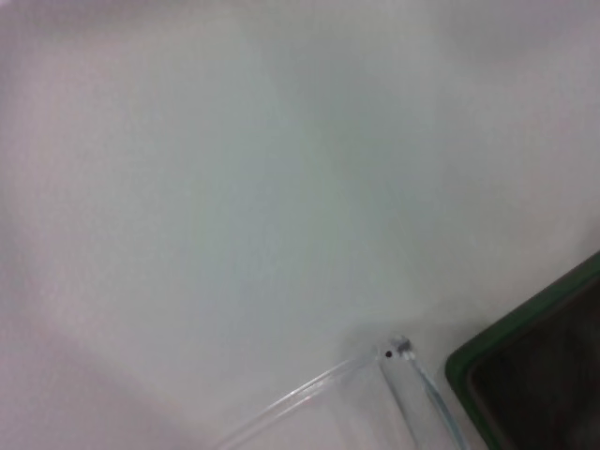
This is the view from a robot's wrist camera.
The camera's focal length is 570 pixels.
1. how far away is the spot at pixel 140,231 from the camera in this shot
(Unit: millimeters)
215 mm
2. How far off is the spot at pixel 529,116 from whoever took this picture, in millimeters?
239 mm
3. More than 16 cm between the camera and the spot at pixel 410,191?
yes
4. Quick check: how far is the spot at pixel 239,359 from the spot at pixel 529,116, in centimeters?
15.5 cm
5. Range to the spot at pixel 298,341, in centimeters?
22.2 cm
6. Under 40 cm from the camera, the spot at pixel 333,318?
yes
